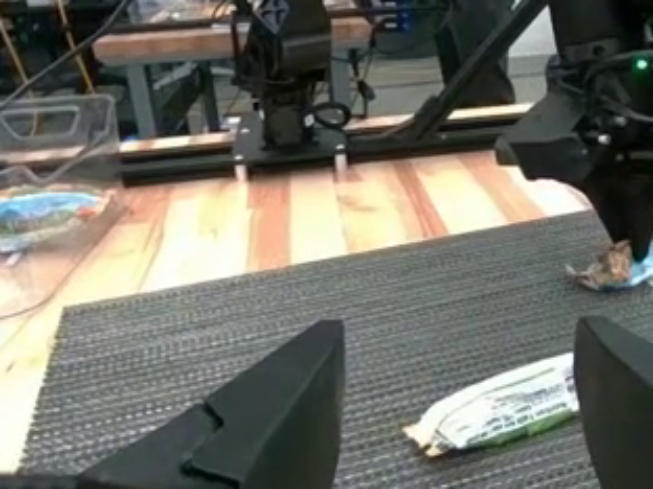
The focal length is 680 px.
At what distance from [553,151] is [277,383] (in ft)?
1.165

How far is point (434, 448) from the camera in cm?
32.6

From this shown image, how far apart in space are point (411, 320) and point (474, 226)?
15.6 centimetres

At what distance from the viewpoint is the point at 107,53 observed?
5.583 ft

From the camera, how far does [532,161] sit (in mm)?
409

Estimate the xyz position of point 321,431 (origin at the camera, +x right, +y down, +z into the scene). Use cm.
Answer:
(0.0, 2.4, 8.9)

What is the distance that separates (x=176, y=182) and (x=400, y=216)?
275mm

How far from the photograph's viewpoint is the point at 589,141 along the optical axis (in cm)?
38.8

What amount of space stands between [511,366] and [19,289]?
364mm

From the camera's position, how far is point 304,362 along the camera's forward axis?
0.089 m

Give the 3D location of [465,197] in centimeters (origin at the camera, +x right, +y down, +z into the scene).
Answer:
(13.2, -4.4, 63.0)

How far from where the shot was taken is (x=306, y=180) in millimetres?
712

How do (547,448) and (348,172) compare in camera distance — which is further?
(348,172)

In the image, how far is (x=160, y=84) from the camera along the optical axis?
2.147 meters

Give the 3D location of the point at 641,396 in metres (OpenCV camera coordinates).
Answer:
(0.038, 0.018, 0.078)

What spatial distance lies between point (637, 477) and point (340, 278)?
1.409 ft

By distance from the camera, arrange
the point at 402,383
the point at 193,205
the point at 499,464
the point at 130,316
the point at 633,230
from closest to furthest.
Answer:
the point at 499,464
the point at 402,383
the point at 633,230
the point at 130,316
the point at 193,205

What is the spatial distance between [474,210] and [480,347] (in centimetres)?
21.9

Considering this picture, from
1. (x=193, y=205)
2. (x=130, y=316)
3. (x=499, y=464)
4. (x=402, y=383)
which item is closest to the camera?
(x=499, y=464)

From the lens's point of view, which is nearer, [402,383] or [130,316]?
[402,383]

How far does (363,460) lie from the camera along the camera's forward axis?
332 millimetres

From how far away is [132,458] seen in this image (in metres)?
0.065
